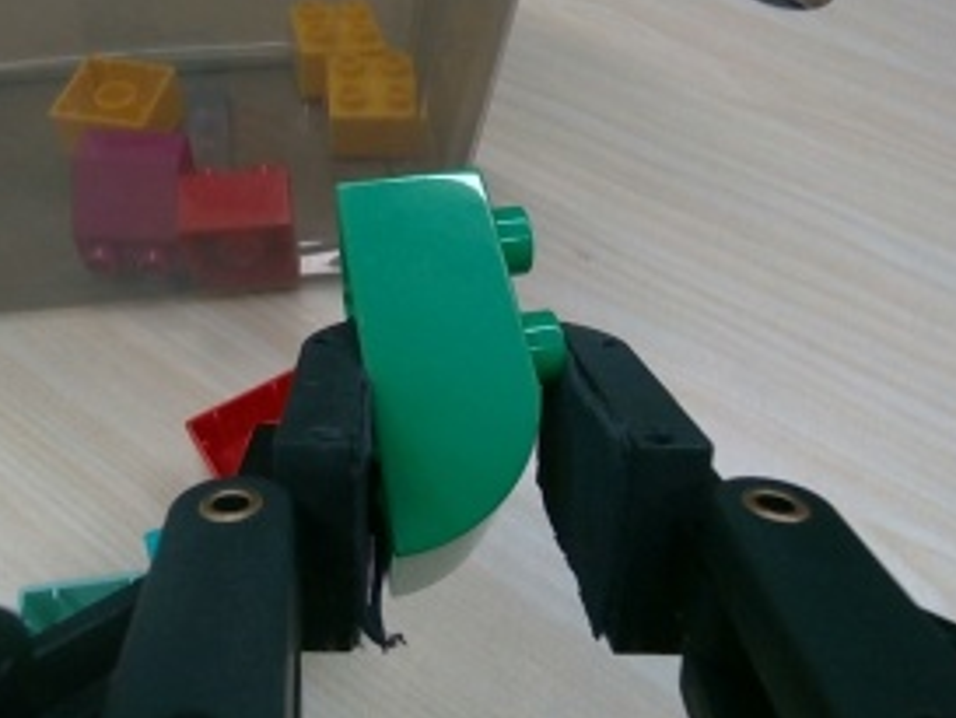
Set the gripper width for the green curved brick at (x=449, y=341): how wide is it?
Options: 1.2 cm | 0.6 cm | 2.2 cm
2.2 cm

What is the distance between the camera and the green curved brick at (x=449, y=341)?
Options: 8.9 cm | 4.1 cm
8.9 cm

